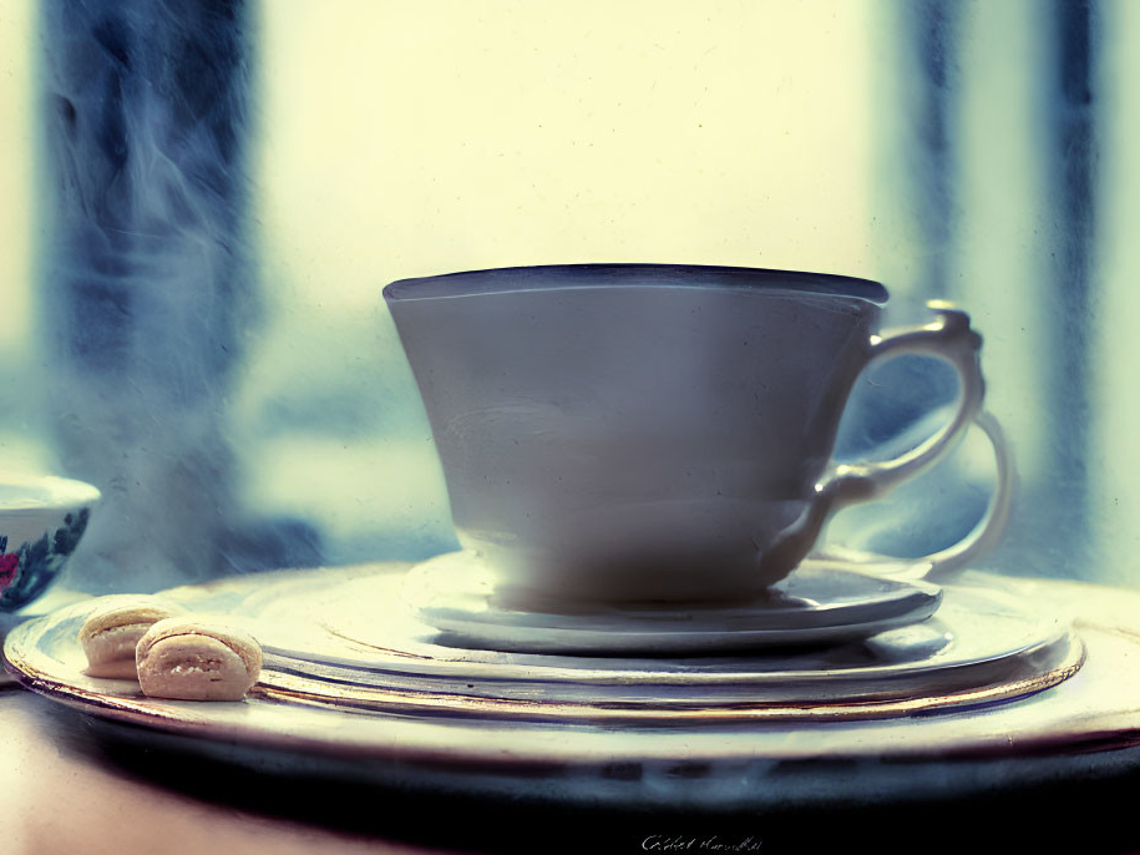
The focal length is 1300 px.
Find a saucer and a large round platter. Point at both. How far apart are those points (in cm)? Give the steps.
Saucer: at (633, 687), depth ≈ 21.4 cm
Large round platter: at (1083, 709), depth ≈ 22.1 cm
Gap across the image ≈ 7.7 cm
Depth gap = 22.1 - 21.4 = 0.7 cm
Straight-line distance = √(gap across the image² + depth gap²) = √(7.7² + 0.7²) = 7.7 cm
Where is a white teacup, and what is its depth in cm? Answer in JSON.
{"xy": [662, 423], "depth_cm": 28.7}
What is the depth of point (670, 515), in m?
0.29
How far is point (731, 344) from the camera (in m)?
0.29
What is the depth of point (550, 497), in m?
0.29
